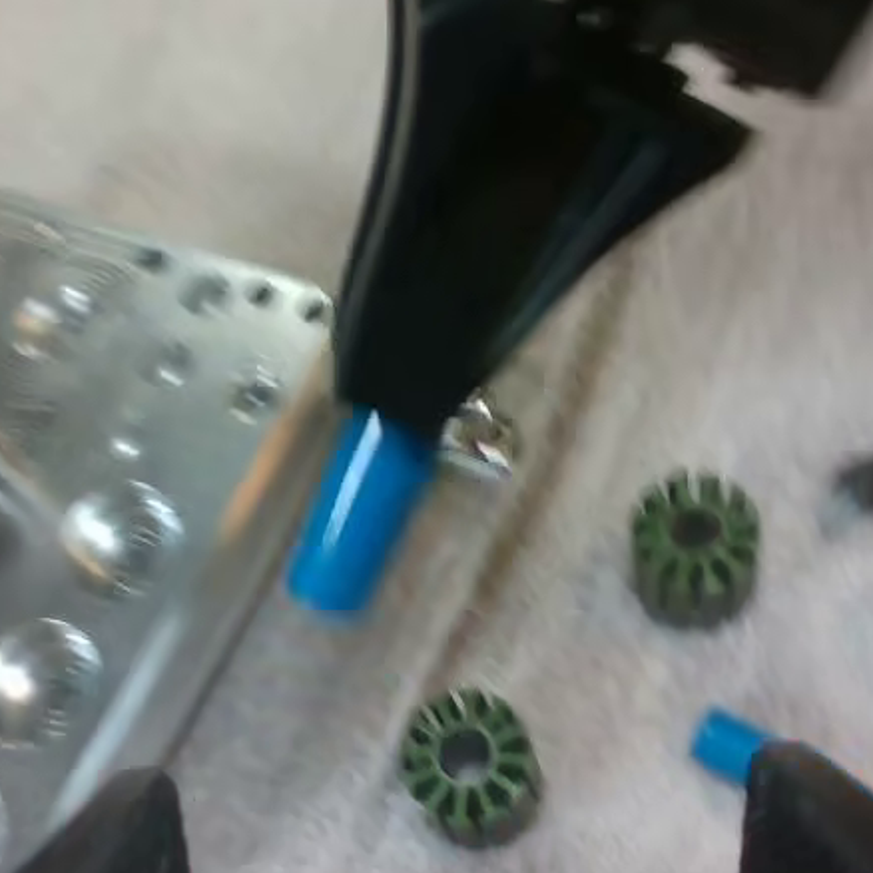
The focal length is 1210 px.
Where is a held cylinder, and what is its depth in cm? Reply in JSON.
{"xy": [355, 511], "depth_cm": 19.8}
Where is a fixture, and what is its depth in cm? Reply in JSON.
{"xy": [6, 533], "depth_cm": 39.0}
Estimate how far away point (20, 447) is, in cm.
40.2
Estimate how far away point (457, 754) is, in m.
0.353
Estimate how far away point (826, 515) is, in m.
0.399
